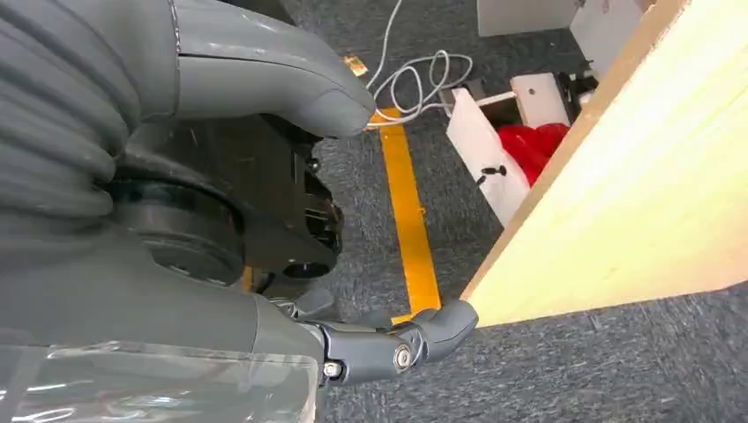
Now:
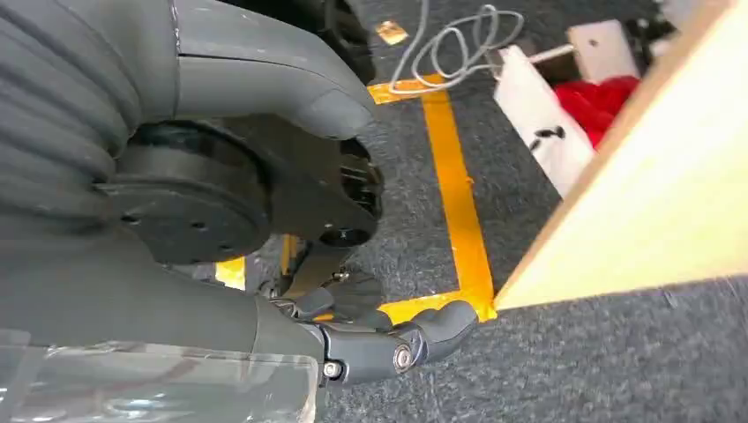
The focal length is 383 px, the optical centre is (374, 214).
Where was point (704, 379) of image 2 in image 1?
[621, 394]
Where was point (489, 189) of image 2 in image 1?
[439, 218]
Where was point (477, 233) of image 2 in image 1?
[428, 260]
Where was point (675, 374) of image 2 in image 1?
[597, 389]
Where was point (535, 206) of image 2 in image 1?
[481, 236]
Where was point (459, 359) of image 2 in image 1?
[408, 380]
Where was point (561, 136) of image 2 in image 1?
[504, 173]
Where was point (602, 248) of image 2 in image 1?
[533, 279]
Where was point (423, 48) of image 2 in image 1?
[383, 83]
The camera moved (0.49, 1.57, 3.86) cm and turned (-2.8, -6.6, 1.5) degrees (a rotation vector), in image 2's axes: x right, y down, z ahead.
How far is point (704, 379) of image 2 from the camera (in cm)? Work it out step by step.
In image 1: (621, 394)
Lens distortion: small
Without the rotation = (621, 394) rotated by (2.8, 6.6, -1.5) degrees = (687, 379)
Parallax in x = 687 - 704 = -17 px
Pixels from centre = 687 - 374 = 313 px
Depth = (focal length × move right - pixels from centre × move ahead) / parallax = (383 × 0.49 - 313 × 3.86) / (-17) = (187.67 - 1208.18) / (-17) = -1020.51 / (-17) = 60.0 cm
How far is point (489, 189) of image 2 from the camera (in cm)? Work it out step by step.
In image 1: (439, 218)
Lens distortion: small
Without the rotation = (439, 218) rotated by (2.8, 6.6, -1.5) degrees = (485, 197)
Parallax in y = 197 - 189 = 8 px, too small to triangulate
Depth ≈ 76.5 cm
